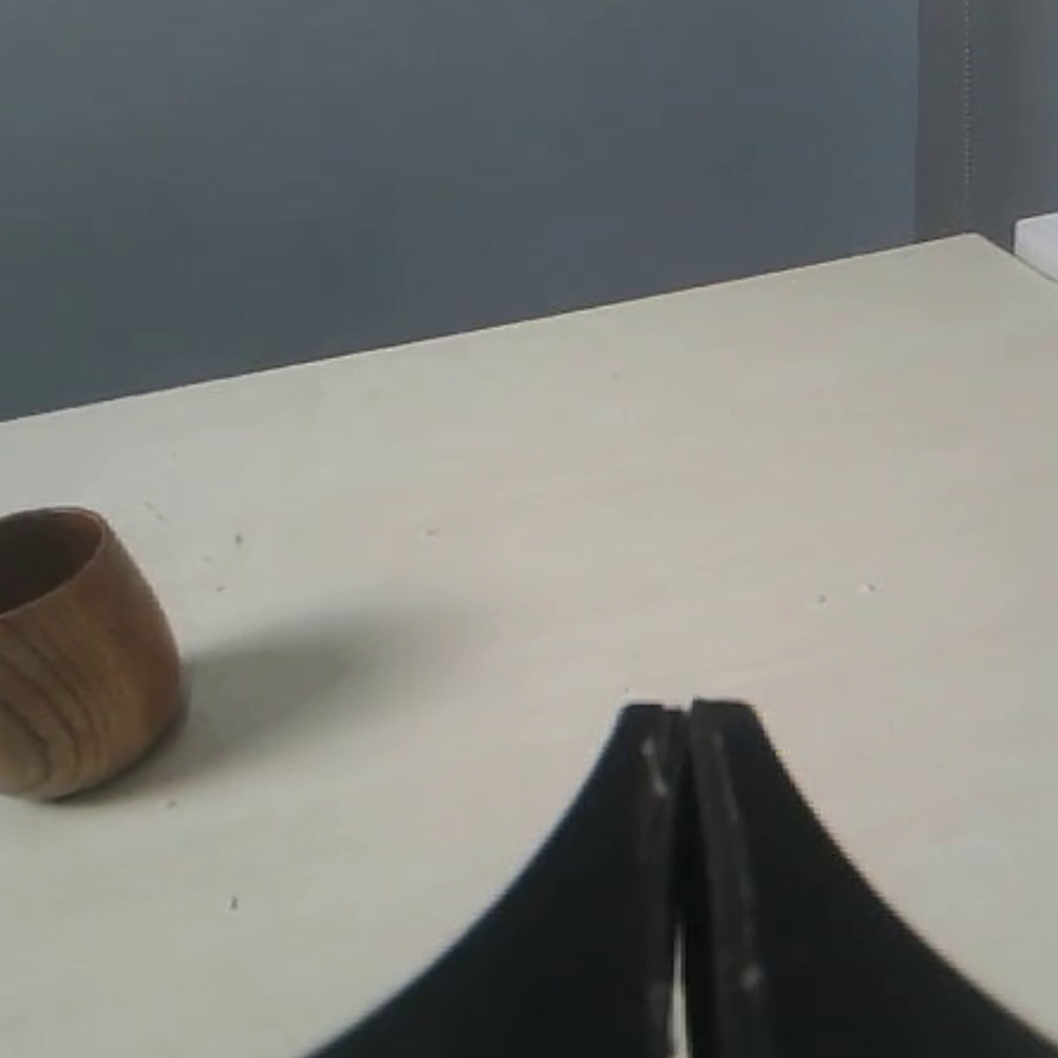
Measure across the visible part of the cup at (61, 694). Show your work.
Physical span ≈ 9.3 cm
Endpoints: (61, 508), (61, 798)
Apparent span = 798 - 508 = 290 px
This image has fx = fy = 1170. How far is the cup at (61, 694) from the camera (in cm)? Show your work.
Depth = focal length · physical span / apparent span = 1170 · 9.3 / 290 = 37.5 cm
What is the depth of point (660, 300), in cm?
68.0
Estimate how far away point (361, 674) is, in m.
0.420
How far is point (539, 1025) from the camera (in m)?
0.064
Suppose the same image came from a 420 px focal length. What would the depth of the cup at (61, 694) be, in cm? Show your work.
Depth = focal length · physical span / apparent span = 420 · 9.3 / 290 = 13.5 cm
